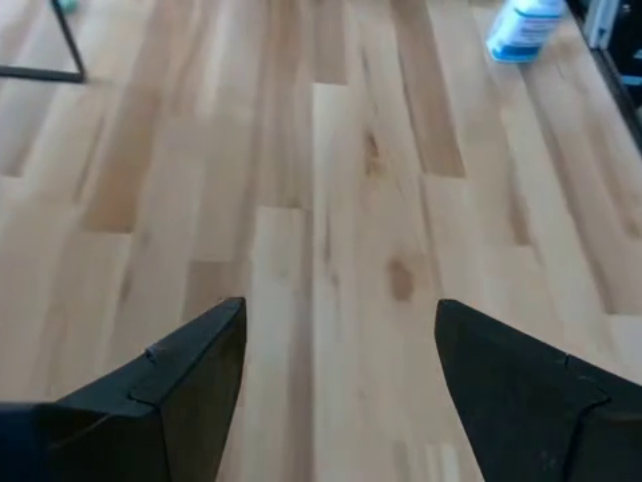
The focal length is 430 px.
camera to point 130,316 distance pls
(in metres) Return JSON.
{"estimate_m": 0.281}
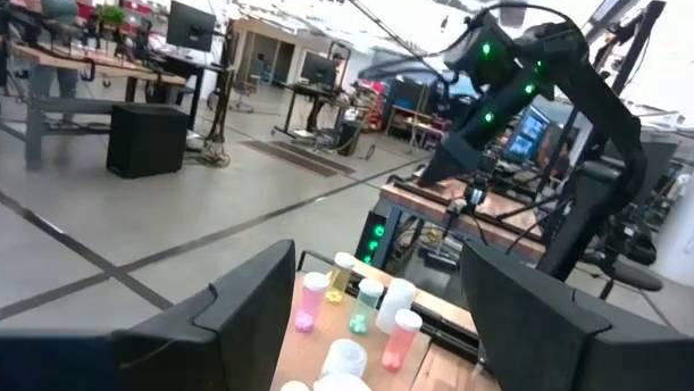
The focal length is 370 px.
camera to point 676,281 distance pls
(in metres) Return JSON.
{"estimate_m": 4.326}
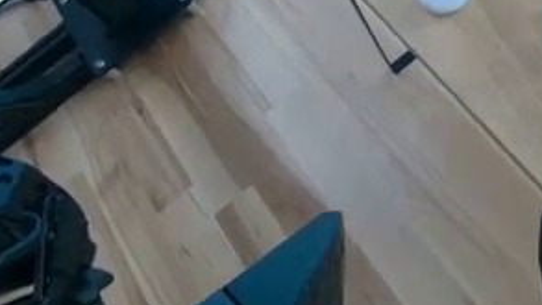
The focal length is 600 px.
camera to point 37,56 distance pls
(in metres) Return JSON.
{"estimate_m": 0.694}
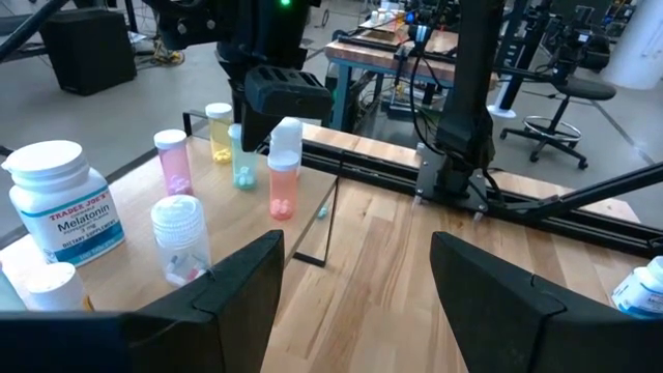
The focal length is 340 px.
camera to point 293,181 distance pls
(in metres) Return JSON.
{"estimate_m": 0.293}
